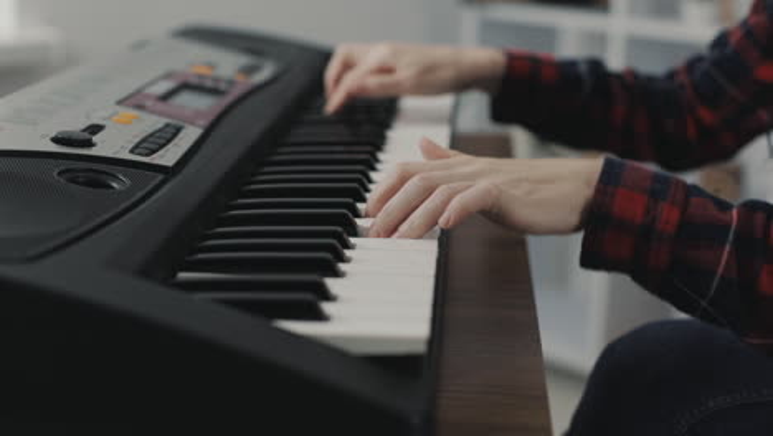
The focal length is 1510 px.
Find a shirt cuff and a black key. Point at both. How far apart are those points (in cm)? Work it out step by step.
Shirt cuff: at (633, 222), depth ≈ 102.3 cm
Black key: at (265, 263), depth ≈ 87.2 cm
Offset across the image ≈ 23.9 cm
Depth offset = 102.3 − 87.2 = 15.1 cm
Distance = √(offset across the image² + depth offset²) = √(23.9² + 15.1²) = 28.3 cm
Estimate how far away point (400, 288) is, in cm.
84.7
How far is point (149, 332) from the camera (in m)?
0.751
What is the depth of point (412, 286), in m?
0.848
